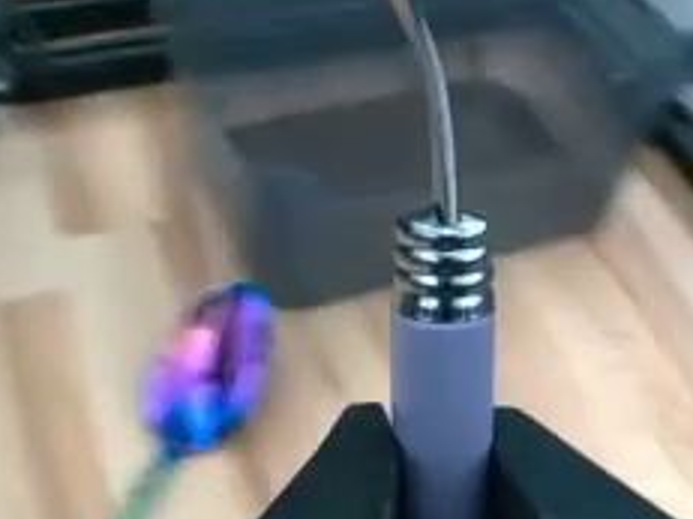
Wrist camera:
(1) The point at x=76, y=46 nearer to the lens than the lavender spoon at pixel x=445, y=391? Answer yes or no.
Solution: no
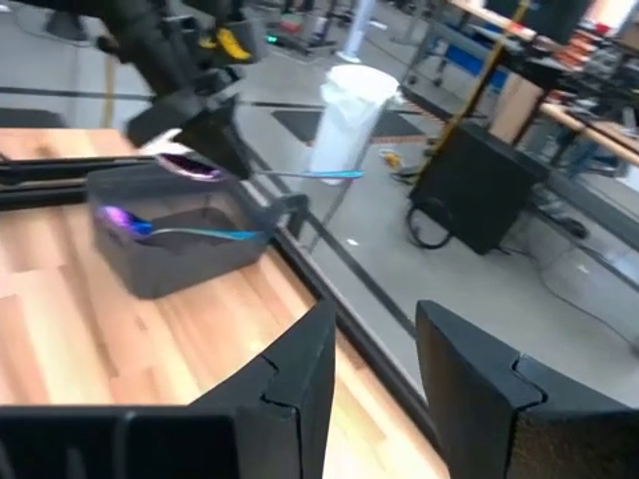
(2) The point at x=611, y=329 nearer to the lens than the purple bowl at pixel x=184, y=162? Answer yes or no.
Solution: no
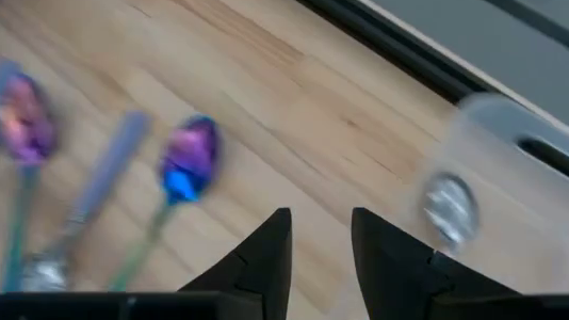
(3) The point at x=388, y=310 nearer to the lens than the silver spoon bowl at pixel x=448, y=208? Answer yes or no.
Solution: yes
